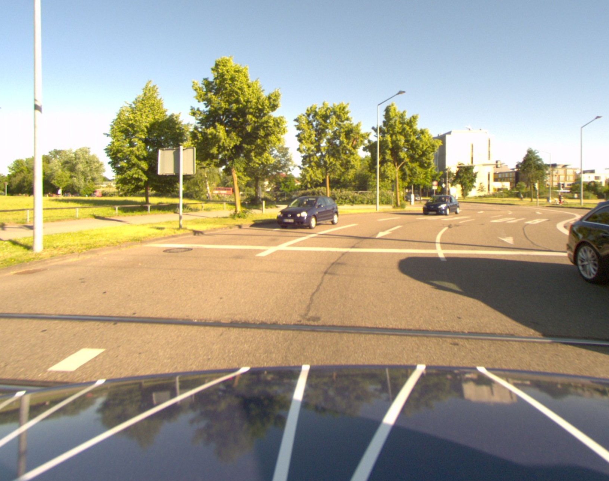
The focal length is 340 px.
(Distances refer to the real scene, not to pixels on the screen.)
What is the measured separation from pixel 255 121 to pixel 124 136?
35.0ft

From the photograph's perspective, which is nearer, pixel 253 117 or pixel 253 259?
pixel 253 259

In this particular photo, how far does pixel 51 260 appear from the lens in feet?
28.6

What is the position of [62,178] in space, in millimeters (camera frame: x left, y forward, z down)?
(51142, 71389, -13191)

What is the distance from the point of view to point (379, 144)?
31487 mm

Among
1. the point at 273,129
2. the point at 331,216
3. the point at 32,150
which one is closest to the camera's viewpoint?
the point at 32,150

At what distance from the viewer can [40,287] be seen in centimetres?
664

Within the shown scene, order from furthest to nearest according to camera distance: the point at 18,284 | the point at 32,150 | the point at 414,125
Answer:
1. the point at 414,125
2. the point at 32,150
3. the point at 18,284

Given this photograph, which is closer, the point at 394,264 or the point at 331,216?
the point at 394,264

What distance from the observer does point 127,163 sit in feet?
70.7

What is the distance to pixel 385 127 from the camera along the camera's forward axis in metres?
32.8

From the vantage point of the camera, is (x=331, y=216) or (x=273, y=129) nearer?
(x=331, y=216)

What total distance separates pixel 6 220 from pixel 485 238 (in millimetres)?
21895

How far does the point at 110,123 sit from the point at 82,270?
775 inches

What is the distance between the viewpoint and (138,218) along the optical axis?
20.4 metres

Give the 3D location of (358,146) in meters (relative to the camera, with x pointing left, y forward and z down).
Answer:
(-4.18, 25.30, -7.16)

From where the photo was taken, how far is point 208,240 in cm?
1249

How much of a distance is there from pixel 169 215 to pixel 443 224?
686 inches

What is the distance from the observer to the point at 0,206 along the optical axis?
21864mm

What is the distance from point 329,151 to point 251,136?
31.4ft

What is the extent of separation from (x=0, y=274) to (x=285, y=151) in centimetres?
2706

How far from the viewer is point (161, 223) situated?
59.9ft

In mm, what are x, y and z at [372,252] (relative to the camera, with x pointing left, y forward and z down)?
(-2087, 10529, 336)
